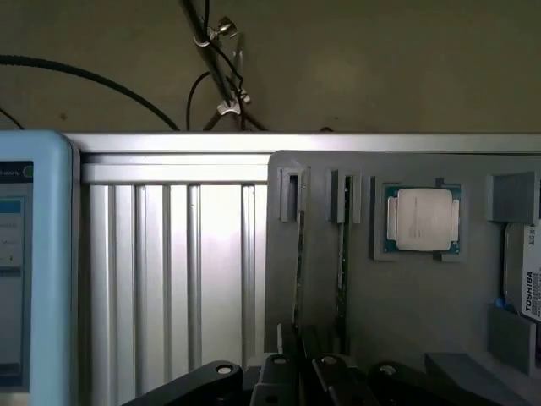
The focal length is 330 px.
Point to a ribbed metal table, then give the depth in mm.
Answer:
[169, 271], 245 mm

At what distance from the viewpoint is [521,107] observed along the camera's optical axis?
1.109m

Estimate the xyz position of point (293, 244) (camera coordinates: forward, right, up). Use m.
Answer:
(0.230, 0.016, -0.026)

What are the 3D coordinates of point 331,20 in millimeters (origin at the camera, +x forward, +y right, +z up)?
(1111, 209, 627)

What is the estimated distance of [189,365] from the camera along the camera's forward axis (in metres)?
0.246

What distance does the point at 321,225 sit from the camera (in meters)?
0.232

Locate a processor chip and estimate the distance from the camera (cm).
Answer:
(423, 219), 22.1 cm

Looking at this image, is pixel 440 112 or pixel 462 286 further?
pixel 440 112

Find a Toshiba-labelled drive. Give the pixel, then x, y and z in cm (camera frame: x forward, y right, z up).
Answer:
(531, 282), at (20.5, 16.3, -4.7)

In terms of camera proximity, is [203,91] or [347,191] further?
[203,91]

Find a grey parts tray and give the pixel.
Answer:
(406,305)

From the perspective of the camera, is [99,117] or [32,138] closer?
[32,138]

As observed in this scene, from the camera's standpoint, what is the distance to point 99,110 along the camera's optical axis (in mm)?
1105

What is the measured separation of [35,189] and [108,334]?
114 mm

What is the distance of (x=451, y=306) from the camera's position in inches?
9.27

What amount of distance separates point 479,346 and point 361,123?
3.143ft

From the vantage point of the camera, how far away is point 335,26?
1.111 meters

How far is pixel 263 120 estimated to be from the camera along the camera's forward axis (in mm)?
1093

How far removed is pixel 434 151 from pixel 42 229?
0.270 m

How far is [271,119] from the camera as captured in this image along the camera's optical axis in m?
1.095

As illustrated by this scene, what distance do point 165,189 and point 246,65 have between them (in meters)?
0.969
